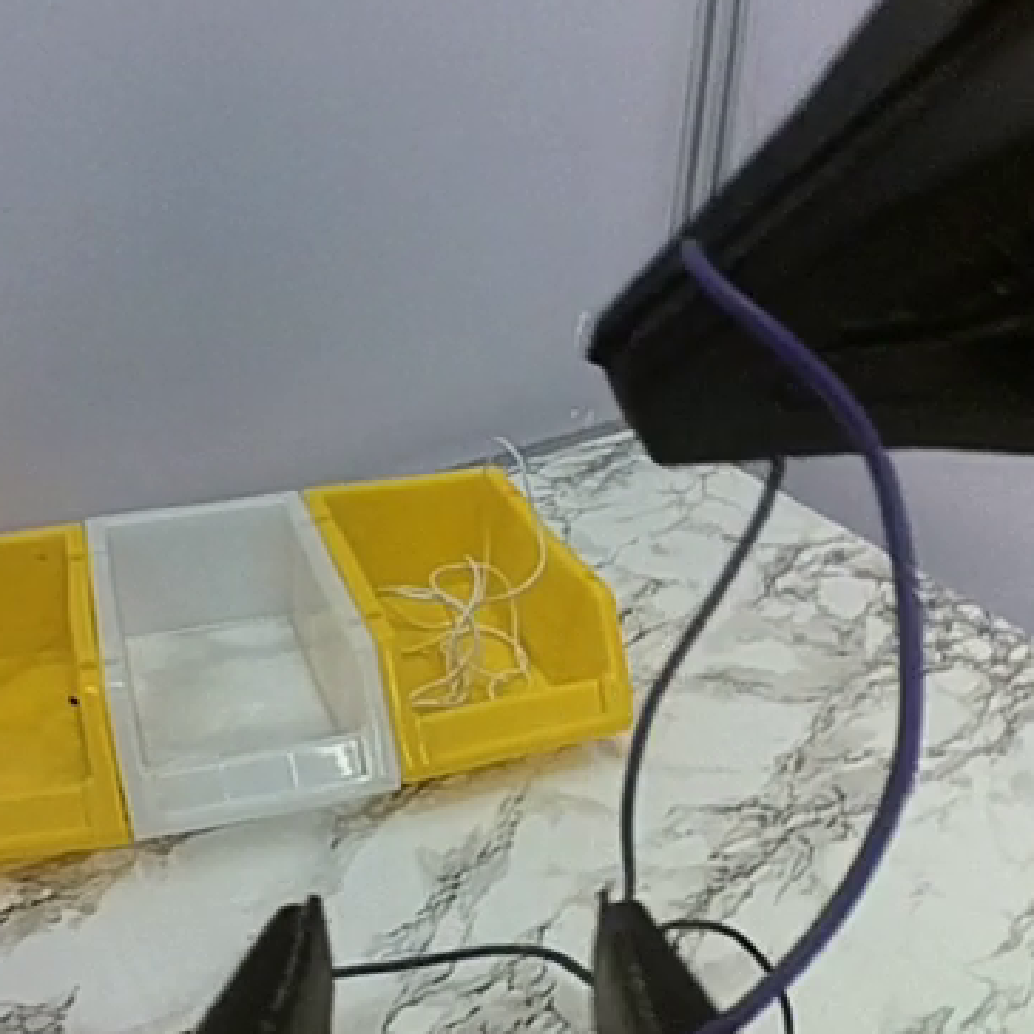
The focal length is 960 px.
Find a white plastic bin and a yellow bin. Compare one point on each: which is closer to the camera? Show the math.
White plastic bin: at (248, 705), depth ~ 48.1 cm
Yellow bin: at (387, 529), depth ~ 55.0 cm
Depths: 48.1 < 55.0
Closer: white plastic bin
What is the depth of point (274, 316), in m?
0.61
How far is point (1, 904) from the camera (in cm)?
35.1
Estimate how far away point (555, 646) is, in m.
0.50
